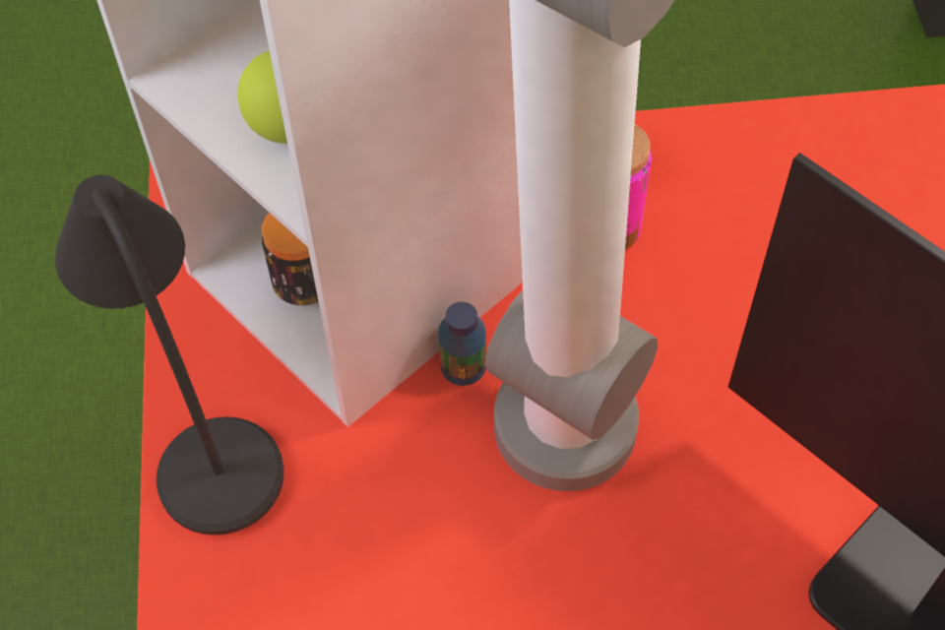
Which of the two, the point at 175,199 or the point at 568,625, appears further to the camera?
the point at 175,199

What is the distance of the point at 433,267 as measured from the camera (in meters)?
1.272

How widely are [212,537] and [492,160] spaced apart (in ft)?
1.413

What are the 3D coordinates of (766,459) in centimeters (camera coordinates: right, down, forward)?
(27.7, 13.6, 133.0)

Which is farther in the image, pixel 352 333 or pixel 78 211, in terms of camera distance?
pixel 352 333

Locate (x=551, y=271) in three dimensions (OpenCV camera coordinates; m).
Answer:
(0.058, -0.032, 1.039)

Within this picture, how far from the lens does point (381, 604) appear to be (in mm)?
1258

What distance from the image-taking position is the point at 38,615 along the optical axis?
2.063 metres

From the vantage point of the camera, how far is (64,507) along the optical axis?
7.069 feet

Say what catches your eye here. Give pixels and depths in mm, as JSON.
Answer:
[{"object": "bottle", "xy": [462, 345], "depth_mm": 1318}]

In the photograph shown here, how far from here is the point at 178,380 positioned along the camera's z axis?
1176 millimetres

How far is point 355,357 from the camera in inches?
50.12

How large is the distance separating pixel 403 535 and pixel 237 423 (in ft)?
0.632

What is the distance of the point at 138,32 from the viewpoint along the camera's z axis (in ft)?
3.829

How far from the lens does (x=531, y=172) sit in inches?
37.24

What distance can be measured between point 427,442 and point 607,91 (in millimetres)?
568

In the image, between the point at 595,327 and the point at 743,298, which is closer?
the point at 595,327

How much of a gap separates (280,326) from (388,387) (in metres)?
0.132
